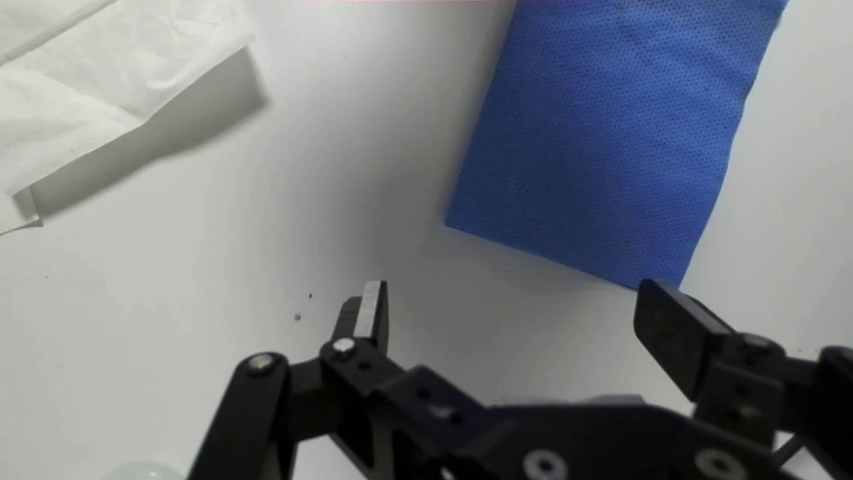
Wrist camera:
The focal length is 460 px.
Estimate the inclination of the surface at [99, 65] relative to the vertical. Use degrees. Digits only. 85
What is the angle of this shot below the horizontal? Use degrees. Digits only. 82
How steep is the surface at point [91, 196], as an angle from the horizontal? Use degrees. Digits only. 0
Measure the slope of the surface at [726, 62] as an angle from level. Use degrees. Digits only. 2
